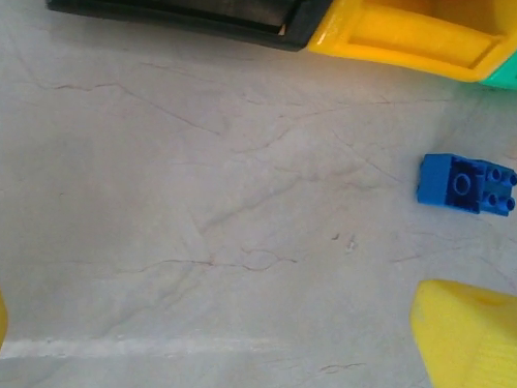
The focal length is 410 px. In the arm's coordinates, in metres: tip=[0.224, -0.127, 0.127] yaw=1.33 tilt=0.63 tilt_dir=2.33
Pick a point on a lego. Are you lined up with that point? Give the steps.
Lego: pixel (475, 186)
Where the gripper would land if lowered vertically: (121, 235)
Gap right in the image ≈ 0.211 m
Gap up in the image ≈ 0.020 m
Image right, in the arm's axes = (cos(yaw), sin(yaw)) = (cos(1.33), sin(1.33)) = (0.238, 0.971)
Image up, in the arm's axes = (-sin(yaw), cos(yaw)) = (-0.971, 0.238)
Move = gap right * image right + gap up * image up = 0.211 * (0.238, 0.971) + 0.020 * (-0.971, 0.238) = (0.031, 0.210) m
Target = tip + move = (0.224, -0.127) + (0.031, 0.210) = (0.255, 0.083) m
Distance to move = sqrt(0.031^2 + 0.210^2) = 0.212 m
Lined up (within 0.02 m)? 0.212 >= 0.02, so no
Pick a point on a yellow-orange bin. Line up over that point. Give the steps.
Yellow-orange bin: pixel (386, 19)
Where the gripper would land if lowered vertically: (121, 235)
Gap right in the image ≈ 0.117 m
Gap up in the image ≈ 0.104 m
Image right, in the arm's axes = (cos(yaw), sin(yaw)) = (cos(1.33), sin(1.33)) = (0.238, 0.971)
Image up, in the arm's axes = (-sin(yaw), cos(yaw)) = (-0.971, 0.238)
Move = gap right * image right + gap up * image up = 0.117 * (0.238, 0.971) + 0.104 * (-0.971, 0.238) = (-0.073, 0.138) m
Target = tip + move = (0.224, -0.127) + (-0.073, 0.138) = (0.151, 0.011) m
Distance to move = sqrt((-0.073)^2 + 0.138^2) = 0.156 m
Lined up already (within 0.02 m)? 0.156 >= 0.02, so no
